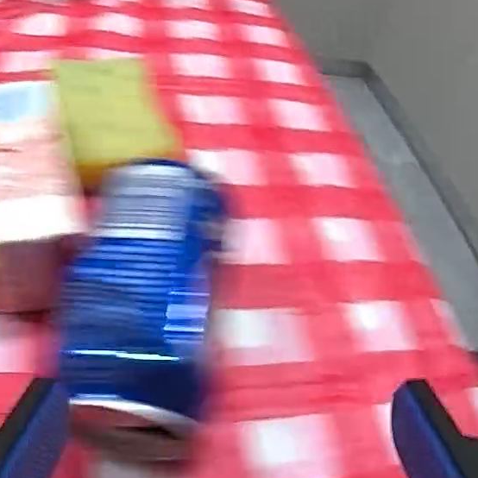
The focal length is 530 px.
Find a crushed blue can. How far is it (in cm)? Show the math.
Location: (136, 282)
Endpoints: (62, 300), (209, 316)
Apparent size = √((209 - 62)² + (316 - 300)²) = 148 px
Actual size ≈ 5.1 cm
Depth = focal length · actual size / apparent size = 530 · 5.1 / 148 = 18.3 cm
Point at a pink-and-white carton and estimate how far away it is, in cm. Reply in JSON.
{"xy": [24, 177], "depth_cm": 21.4}
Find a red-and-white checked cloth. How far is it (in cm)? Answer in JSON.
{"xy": [258, 177], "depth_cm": 31.3}
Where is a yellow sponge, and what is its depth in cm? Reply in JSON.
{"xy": [111, 114], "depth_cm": 29.2}
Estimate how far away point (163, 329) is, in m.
0.170
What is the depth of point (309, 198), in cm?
31.0
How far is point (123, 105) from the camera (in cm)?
29.9
